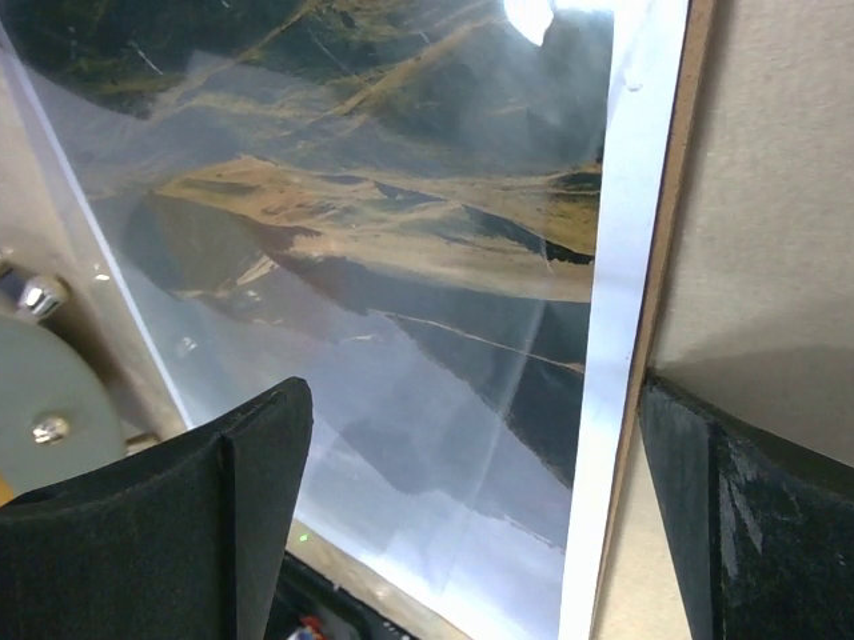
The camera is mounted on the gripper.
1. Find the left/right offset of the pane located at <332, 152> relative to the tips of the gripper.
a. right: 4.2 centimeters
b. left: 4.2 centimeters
b
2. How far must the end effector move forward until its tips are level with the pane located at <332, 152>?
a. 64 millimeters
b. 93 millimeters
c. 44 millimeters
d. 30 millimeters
a
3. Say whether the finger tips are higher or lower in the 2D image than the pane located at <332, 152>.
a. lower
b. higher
a
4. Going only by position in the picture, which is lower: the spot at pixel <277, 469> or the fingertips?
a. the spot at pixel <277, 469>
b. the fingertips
a
